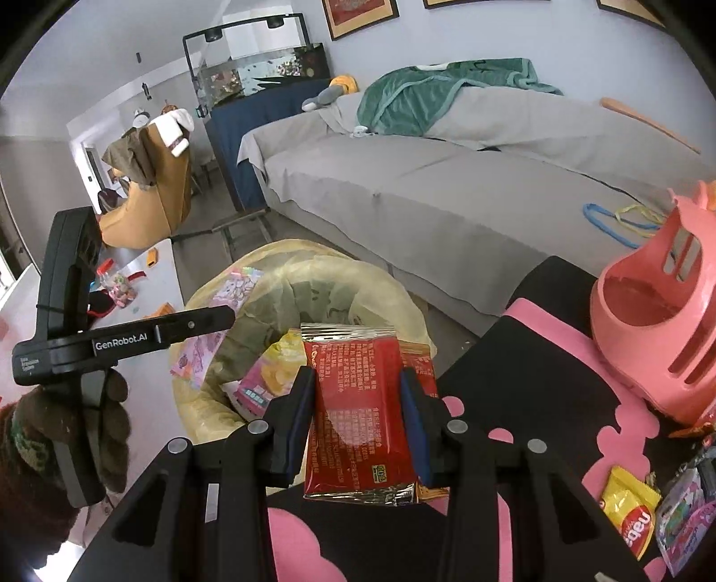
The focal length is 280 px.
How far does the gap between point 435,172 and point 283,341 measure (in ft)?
2.371

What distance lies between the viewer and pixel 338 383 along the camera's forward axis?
0.367 ft

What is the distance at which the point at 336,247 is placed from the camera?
126.4 centimetres

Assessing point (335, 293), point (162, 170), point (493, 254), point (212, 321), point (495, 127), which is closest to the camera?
point (212, 321)

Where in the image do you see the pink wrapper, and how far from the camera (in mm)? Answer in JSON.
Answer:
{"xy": [202, 354], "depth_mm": 187}

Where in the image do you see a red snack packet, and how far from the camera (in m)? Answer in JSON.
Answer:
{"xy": [358, 412], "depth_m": 0.104}

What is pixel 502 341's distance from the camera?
0.209m

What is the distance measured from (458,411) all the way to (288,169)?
1.301m

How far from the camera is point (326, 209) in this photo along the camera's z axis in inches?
42.34

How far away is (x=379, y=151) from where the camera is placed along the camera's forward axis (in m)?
1.013

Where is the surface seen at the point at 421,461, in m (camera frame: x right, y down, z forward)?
(0.020, 0.048, 0.072)

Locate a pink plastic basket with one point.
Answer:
(658, 323)

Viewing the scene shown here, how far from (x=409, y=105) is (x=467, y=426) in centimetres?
143.6

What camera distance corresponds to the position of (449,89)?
34.42 inches

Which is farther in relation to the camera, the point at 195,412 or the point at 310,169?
the point at 310,169

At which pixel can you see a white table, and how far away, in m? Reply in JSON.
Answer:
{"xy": [154, 272], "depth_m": 0.719}

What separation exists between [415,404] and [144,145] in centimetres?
168.1

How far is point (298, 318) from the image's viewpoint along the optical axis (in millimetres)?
334

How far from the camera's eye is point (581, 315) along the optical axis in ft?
0.664

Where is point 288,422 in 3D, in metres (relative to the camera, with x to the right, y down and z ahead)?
(-0.022, 0.038, 0.082)

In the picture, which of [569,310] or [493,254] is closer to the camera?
[569,310]
